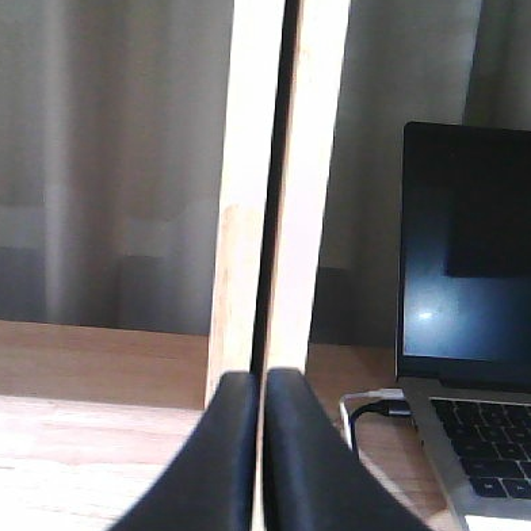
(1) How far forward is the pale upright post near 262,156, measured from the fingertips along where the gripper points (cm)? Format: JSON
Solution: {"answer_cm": 16.0}
